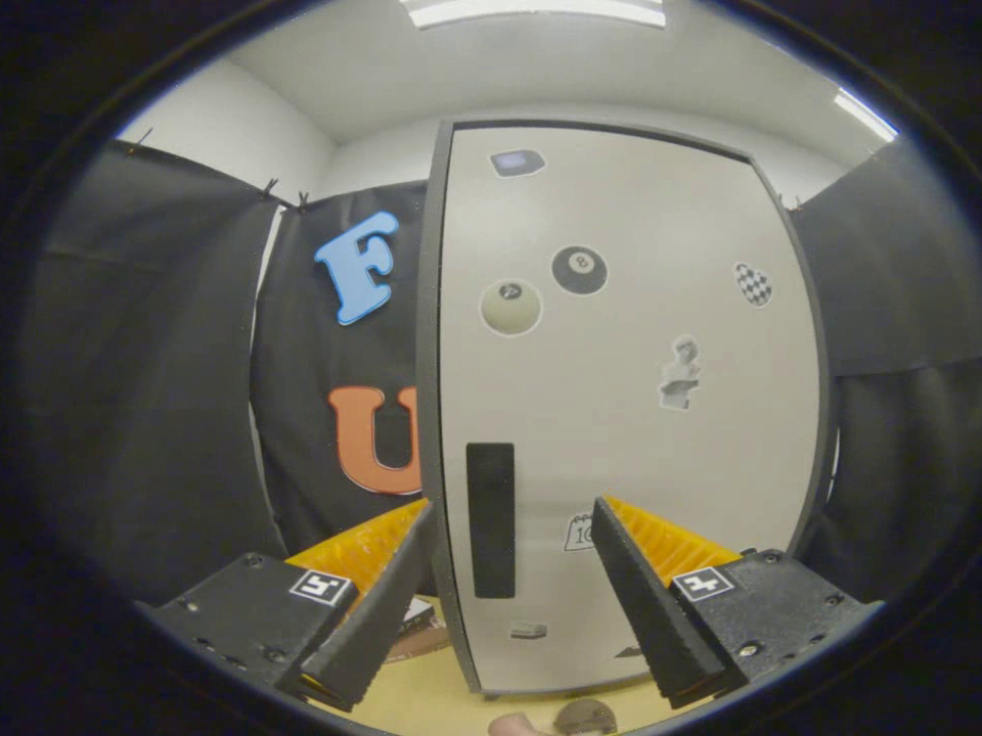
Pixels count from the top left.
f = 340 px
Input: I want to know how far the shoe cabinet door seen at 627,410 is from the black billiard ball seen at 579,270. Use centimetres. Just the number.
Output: 12.6
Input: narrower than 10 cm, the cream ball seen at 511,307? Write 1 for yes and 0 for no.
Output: 1
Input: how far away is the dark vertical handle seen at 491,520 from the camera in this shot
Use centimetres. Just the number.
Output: 23.1
